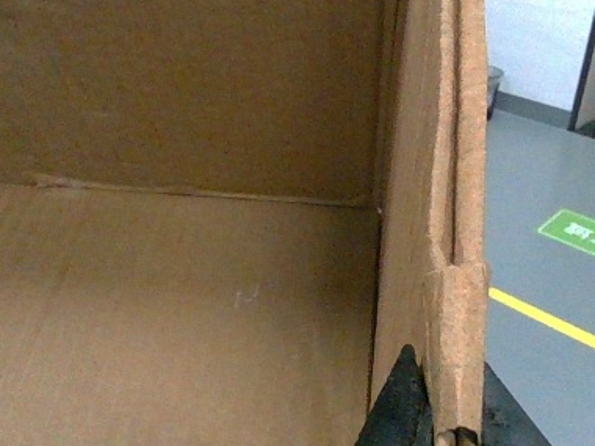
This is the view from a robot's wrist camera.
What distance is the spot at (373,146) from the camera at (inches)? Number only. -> 11.0
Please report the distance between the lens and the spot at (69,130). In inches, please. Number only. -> 12.0
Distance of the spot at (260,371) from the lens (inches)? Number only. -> 10.8
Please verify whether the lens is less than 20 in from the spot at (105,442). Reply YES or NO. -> YES.
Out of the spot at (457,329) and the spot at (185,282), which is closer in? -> spot at (457,329)
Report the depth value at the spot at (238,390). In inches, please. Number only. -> 10.6
